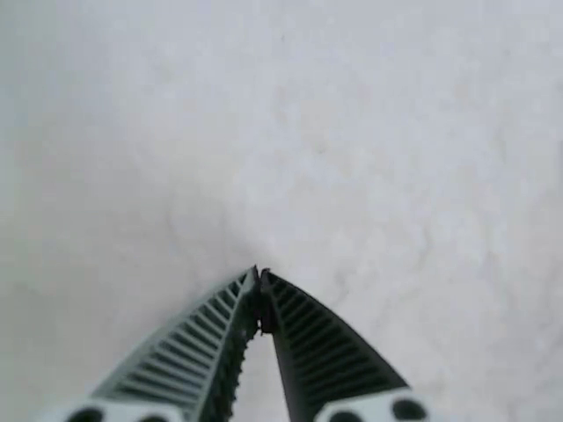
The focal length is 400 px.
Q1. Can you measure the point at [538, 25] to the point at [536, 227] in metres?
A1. 0.06 m

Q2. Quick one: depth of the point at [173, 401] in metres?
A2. 0.08 m

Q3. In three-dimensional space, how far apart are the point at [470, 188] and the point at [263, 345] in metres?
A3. 0.08 m

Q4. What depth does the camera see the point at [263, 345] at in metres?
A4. 0.13 m

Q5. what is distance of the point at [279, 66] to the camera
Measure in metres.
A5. 0.11 m

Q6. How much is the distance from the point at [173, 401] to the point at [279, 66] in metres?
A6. 0.09 m

